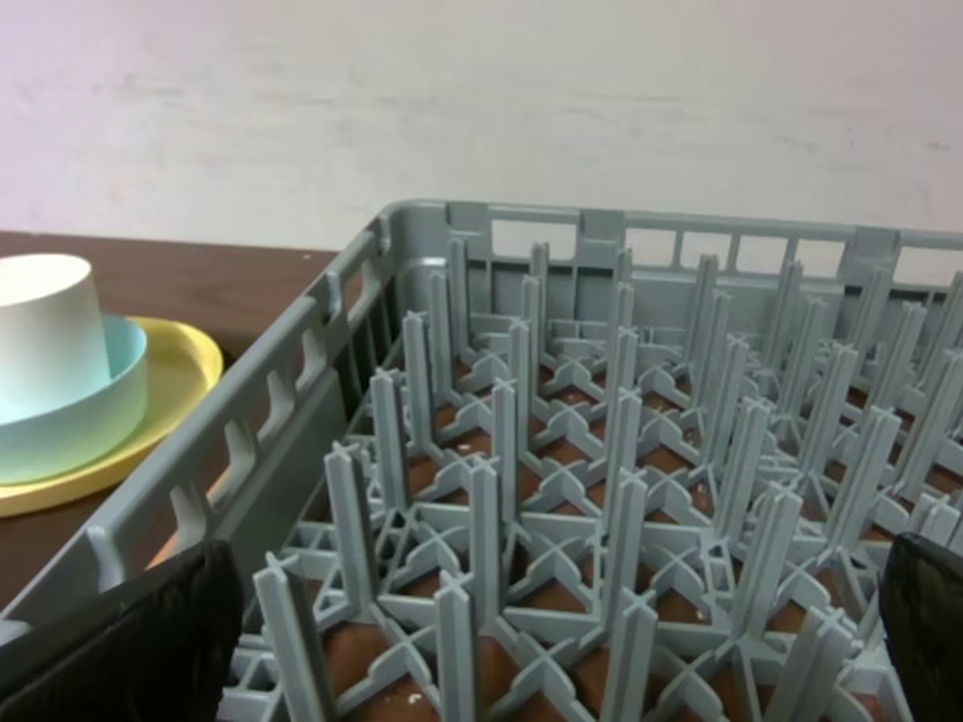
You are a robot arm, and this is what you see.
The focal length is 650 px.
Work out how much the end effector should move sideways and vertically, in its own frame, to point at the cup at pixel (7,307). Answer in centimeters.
Left 25.8 centimeters, then down 3.4 centimeters
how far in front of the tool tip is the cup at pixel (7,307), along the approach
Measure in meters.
0.215 meters
